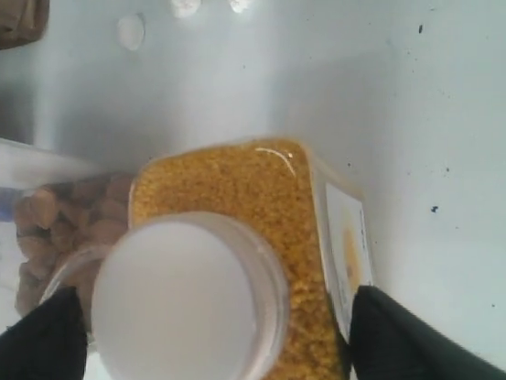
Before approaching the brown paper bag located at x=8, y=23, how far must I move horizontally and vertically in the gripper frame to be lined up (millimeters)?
Move the gripper 152 millimeters to the left and 76 millimeters up.
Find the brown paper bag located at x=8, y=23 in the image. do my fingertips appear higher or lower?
In the image, the fingertips appear lower than the brown paper bag located at x=8, y=23.
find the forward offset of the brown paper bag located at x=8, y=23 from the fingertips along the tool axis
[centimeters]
26 centimeters in the pointing direction.
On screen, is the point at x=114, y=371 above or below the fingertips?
In the image, the point at x=114, y=371 is below the fingertips.
